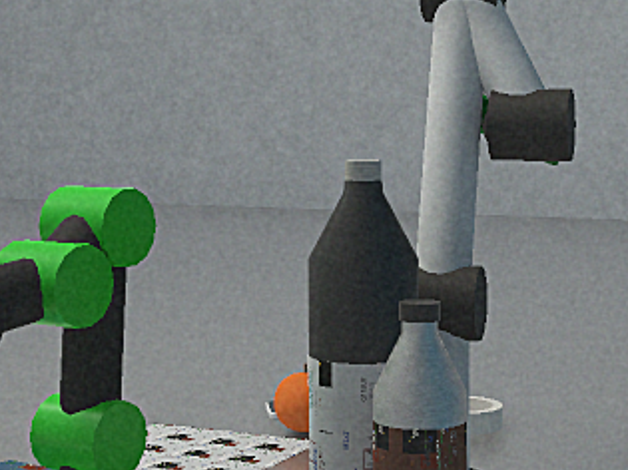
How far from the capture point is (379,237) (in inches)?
41.77

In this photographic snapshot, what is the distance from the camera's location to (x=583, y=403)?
1654 mm

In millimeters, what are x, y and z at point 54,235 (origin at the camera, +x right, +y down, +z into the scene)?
(-197, 1, 1049)

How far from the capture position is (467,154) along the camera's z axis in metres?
1.186

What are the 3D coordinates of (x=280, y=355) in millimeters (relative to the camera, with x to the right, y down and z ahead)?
(-49, 175, 2001)

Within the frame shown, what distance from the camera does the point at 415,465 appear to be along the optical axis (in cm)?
96.3

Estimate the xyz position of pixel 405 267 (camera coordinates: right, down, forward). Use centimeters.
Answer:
(7.2, 2.6, 106.4)

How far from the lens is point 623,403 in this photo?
1652 mm

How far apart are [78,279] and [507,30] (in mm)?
448

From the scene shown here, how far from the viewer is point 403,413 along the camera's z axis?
963 millimetres

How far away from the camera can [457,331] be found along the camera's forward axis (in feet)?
3.779

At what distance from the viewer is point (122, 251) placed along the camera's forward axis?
1072 millimetres

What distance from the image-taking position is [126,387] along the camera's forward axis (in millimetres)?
1772
